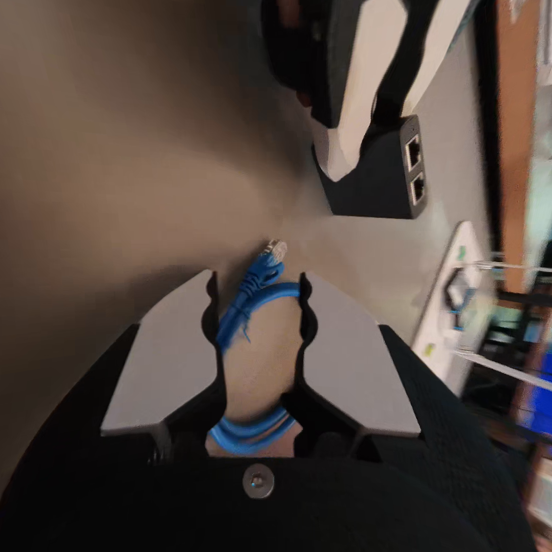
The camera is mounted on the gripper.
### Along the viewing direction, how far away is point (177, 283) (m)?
About 0.134 m.

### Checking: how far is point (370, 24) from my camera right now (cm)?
About 9.7 cm.

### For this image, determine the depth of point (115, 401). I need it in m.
About 0.064 m.

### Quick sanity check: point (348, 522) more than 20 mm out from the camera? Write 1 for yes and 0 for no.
1

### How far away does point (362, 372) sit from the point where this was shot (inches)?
About 3.0 in.

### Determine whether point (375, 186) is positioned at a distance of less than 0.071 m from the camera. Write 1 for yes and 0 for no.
0

